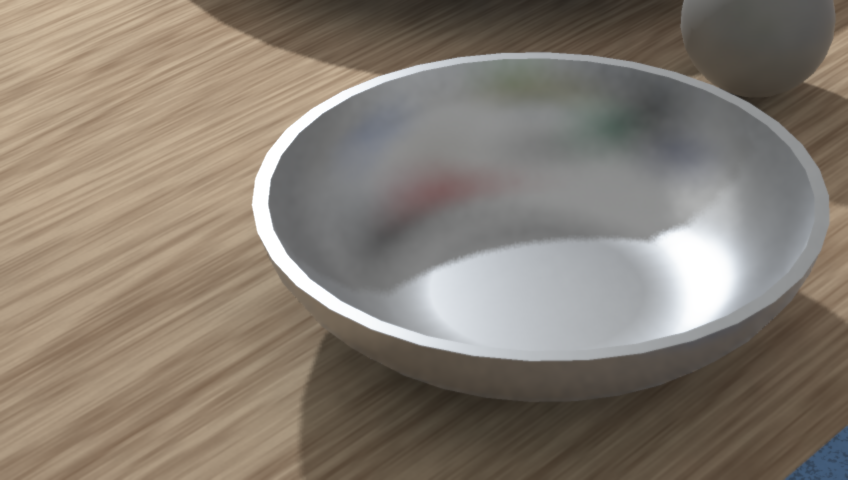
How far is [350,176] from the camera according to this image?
41.9 centimetres

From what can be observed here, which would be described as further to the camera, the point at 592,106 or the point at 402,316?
the point at 592,106

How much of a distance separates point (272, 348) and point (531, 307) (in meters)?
0.056

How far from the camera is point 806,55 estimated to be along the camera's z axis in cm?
45.9

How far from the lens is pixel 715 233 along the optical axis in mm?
410

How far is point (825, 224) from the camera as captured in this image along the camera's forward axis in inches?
14.74

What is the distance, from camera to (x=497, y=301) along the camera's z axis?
398 millimetres

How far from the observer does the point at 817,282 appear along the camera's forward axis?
41.0cm

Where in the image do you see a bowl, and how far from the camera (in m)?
(541, 223), 0.423 m

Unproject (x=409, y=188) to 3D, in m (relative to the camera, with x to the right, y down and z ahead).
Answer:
(-0.003, -0.012, 0.426)

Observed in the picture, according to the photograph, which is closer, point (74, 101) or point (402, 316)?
point (402, 316)

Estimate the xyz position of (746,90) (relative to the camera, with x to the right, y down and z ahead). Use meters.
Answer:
(0.081, -0.038, 0.467)

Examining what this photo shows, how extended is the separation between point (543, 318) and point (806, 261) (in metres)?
0.059

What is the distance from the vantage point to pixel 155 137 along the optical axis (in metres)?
0.466

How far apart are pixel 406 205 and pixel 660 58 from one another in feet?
0.352

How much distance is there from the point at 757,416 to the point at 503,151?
9.8cm

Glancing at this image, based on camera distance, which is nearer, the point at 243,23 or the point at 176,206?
the point at 176,206

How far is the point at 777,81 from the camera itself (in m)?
0.462
